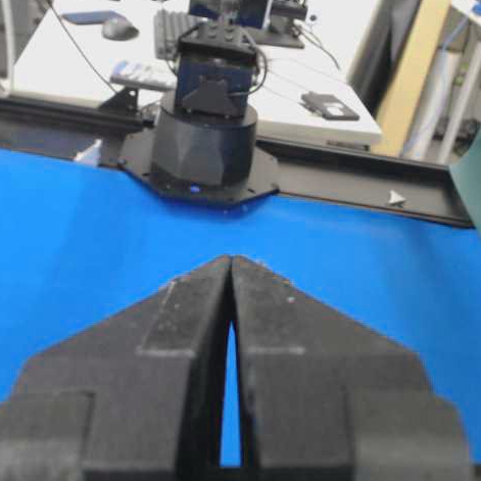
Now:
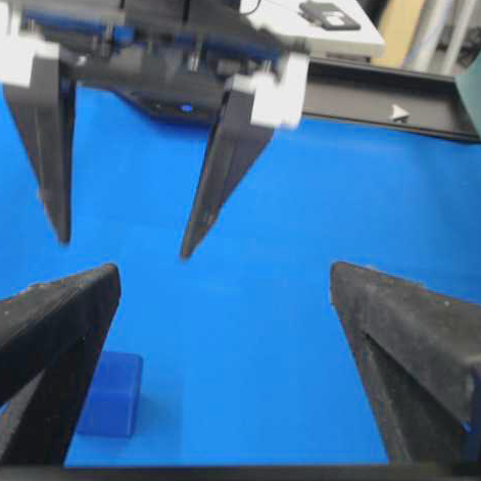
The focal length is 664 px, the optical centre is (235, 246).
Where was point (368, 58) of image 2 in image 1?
[366, 146]
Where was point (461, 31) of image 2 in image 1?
[456, 121]
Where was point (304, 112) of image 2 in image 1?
[304, 195]
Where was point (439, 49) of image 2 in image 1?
[435, 139]
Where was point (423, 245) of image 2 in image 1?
[418, 324]
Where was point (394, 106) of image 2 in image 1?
[391, 192]
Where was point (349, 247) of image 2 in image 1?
hidden
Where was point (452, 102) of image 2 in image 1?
[447, 189]
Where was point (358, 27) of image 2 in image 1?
[357, 117]
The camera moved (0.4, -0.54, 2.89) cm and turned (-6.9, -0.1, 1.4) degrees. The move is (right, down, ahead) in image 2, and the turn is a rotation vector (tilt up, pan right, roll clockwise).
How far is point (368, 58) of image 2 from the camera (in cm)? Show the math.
Same point in image 1: (366, 146)
Lens distortion: small
Corrected for the turn = (366, 146) rotated by (6.9, 0.1, -1.4) degrees = (367, 59)
Disparity in x = 367 - 368 = -1 px, too small to triangulate
Depth by eye ~ 119.9 cm
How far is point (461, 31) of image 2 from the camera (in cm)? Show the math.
Same point in image 1: (456, 121)
Lens distortion: small
Corrected for the turn = (456, 121) rotated by (6.9, 0.1, -1.4) degrees = (460, 30)
Disparity in x = 460 - 461 = -1 px, too small to triangulate
Depth by eye ~ 215.0 cm
